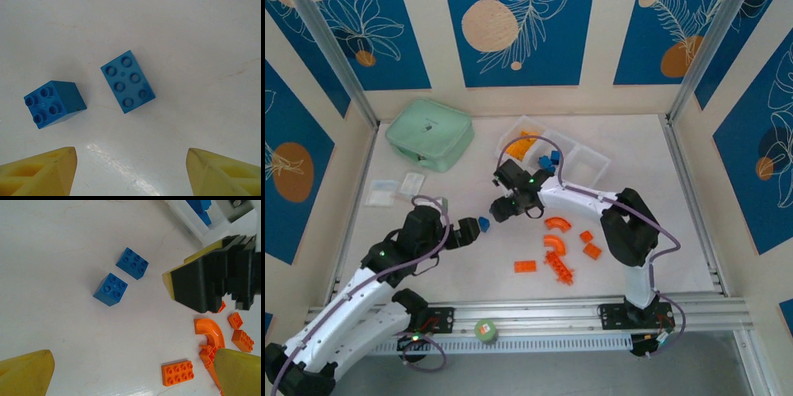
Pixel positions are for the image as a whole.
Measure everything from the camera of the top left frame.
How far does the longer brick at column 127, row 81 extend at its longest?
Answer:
46 millimeters
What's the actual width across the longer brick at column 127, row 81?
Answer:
30 millimeters
